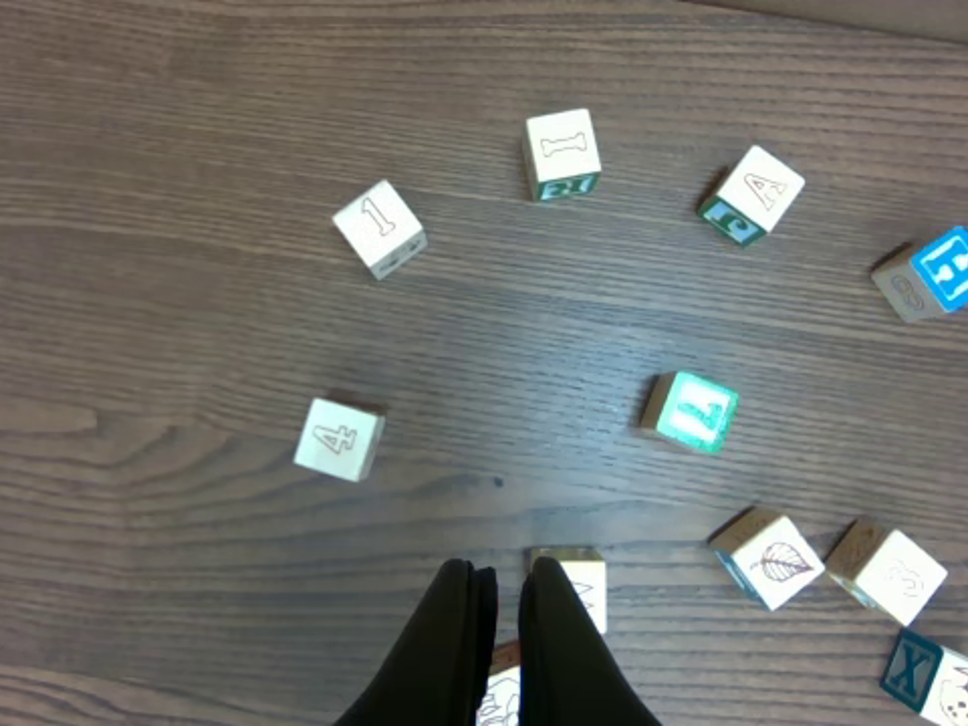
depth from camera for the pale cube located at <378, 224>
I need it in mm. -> Estimated at 294mm.
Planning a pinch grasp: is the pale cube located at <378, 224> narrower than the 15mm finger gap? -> No
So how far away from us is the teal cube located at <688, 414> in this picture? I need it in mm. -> Depth: 286mm.
